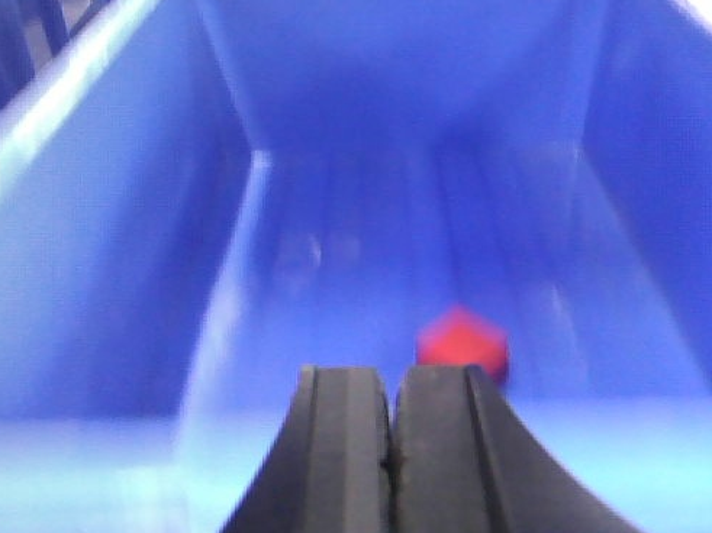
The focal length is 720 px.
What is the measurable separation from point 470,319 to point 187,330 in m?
0.170

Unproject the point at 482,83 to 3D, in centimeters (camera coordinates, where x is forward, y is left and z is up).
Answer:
(56.9, -10.2, 14.9)

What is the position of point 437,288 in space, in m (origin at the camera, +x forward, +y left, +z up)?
(0.458, -0.052, -0.014)

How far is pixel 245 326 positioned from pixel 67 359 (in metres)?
0.131

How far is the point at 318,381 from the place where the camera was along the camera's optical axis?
0.349 feet

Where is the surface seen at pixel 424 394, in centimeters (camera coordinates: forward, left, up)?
(10.2, -1.0, -1.8)

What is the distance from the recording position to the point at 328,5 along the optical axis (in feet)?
1.760

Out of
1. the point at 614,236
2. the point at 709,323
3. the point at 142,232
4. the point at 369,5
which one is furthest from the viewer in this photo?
the point at 369,5

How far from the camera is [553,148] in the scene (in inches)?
23.53

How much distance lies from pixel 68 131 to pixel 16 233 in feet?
0.220

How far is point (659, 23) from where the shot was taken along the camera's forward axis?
1.425ft

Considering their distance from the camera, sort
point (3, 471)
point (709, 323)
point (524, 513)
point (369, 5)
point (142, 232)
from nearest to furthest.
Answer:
point (524, 513), point (3, 471), point (709, 323), point (142, 232), point (369, 5)

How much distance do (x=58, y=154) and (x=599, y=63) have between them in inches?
16.13

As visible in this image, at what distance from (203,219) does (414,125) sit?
19.0cm

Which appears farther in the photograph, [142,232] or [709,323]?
[142,232]

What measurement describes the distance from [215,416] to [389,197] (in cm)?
23.4

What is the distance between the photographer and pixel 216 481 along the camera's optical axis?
19.8cm

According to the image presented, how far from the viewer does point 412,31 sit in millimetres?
546

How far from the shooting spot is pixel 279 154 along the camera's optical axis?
23.91 inches

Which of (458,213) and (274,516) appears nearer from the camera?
(274,516)

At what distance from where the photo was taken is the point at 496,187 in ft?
1.814

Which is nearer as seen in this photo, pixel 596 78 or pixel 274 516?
pixel 274 516

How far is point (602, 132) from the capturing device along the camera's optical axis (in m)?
0.546
